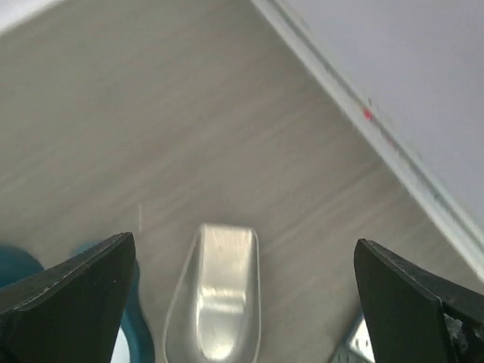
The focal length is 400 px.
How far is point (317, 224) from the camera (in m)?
0.393
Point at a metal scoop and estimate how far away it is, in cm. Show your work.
Location: (212, 326)
Endpoints: (165, 324), (260, 324)
Apparent span = 260 - 165 = 95 px
Real span ~ 8.8 cm
Distance = focal length * real span / apparent span = 400 * 8.8 / 95 = 37.1 cm
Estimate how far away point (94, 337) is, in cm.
11.6
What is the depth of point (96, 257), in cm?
12.2
